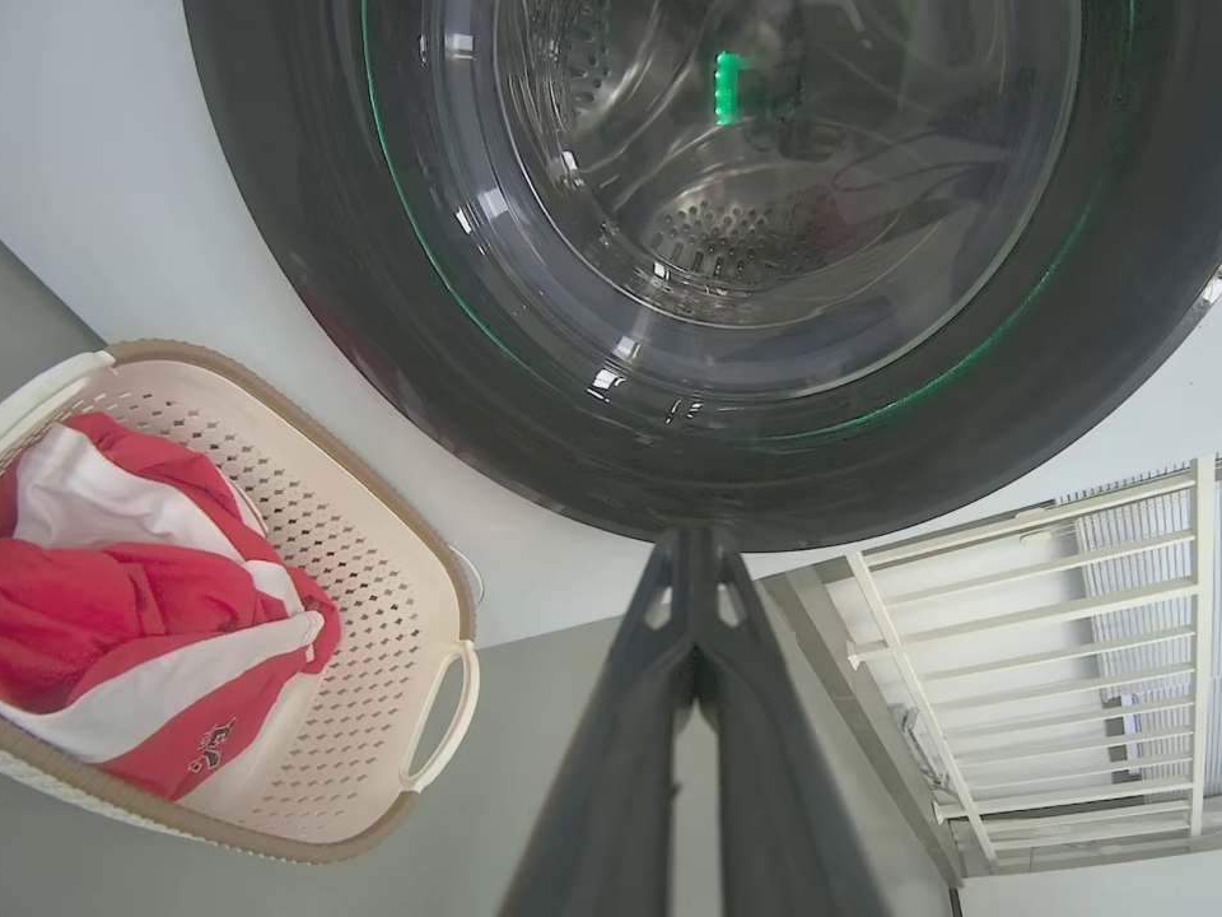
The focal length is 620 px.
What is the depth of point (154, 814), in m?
0.276
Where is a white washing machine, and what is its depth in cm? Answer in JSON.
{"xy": [821, 275], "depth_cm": 37.4}
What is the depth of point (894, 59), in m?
0.317
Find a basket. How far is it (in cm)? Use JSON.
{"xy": [317, 804], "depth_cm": 38.9}
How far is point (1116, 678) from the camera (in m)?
1.649
